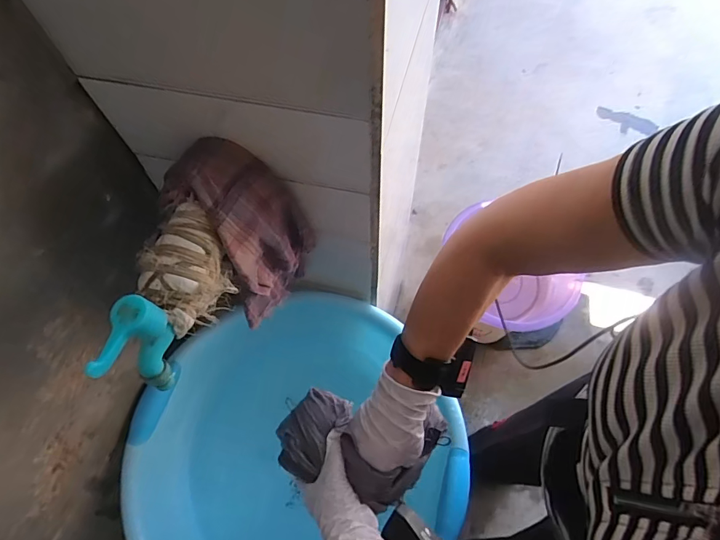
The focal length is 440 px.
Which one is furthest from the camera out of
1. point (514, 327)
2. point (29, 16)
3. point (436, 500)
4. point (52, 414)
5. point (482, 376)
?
point (482, 376)

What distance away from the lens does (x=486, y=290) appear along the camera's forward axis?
383 millimetres

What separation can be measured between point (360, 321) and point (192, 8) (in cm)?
44.8

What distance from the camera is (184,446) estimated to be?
613 millimetres

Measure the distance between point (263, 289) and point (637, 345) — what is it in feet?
1.126

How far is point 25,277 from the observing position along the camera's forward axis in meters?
0.390

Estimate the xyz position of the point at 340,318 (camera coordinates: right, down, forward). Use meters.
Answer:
(-0.031, 0.076, 0.673)

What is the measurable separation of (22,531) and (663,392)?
1.960 ft

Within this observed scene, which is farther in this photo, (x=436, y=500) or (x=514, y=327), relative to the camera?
(x=514, y=327)

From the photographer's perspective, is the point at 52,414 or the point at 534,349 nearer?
the point at 52,414

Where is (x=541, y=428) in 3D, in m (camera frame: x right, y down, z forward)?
(0.239, 0.209, 0.574)

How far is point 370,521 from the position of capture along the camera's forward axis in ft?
1.491

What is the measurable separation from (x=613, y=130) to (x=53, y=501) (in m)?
1.941

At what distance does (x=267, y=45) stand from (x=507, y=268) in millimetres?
311

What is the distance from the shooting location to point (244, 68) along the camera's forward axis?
443mm

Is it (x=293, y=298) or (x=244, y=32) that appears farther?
(x=293, y=298)

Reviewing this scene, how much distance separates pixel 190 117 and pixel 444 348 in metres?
0.316

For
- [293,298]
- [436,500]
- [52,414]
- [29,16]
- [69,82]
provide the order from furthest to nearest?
1. [293,298]
2. [436,500]
3. [52,414]
4. [69,82]
5. [29,16]

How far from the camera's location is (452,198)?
60.49 inches

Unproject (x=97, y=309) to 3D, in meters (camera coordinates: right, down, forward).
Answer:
(-0.294, 0.044, 0.488)

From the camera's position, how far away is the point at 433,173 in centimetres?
157.4

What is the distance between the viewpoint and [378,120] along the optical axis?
0.343 metres

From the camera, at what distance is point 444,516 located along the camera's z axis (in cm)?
52.8
